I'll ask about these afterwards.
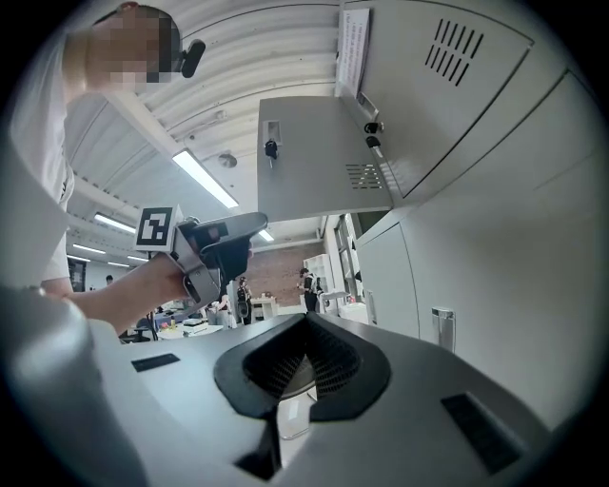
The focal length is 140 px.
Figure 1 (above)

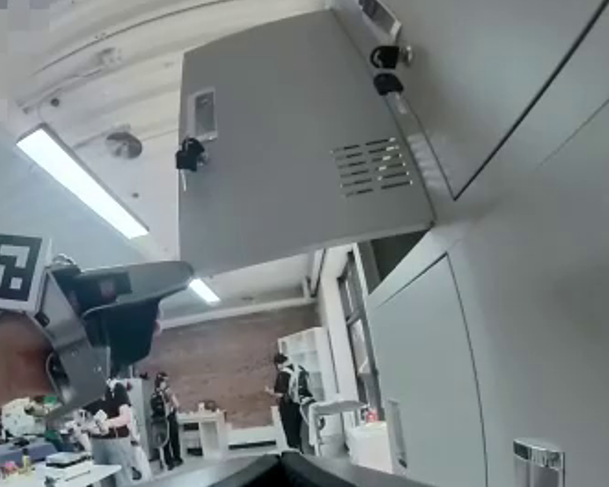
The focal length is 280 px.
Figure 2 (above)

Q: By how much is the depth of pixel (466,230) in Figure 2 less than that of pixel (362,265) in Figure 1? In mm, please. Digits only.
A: 262
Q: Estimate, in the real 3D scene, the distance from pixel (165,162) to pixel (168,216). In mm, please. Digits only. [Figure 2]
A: 691
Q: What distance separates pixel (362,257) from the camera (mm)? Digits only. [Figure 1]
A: 456
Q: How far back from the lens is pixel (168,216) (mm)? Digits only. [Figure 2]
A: 2521
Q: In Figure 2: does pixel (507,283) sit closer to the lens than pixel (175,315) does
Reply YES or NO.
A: YES.
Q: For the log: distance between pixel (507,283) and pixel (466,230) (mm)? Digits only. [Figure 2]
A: 55
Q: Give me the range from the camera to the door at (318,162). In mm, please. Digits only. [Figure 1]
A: 249
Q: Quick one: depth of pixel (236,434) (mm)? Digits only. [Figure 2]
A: 3308
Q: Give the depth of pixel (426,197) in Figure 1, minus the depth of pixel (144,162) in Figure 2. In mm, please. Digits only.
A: -1751
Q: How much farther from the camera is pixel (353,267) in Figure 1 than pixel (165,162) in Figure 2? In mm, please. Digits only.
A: 930
